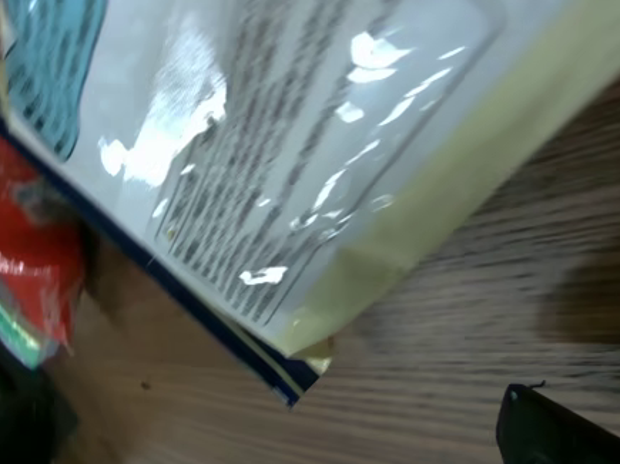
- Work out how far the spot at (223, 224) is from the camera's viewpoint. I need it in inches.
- approx. 4 in
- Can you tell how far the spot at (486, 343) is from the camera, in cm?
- approx. 11 cm
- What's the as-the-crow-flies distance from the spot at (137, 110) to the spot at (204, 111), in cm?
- approx. 2 cm
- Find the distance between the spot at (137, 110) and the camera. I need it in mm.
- approx. 97 mm
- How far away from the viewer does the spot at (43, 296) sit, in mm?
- approx. 191 mm
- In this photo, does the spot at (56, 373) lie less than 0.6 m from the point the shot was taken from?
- yes
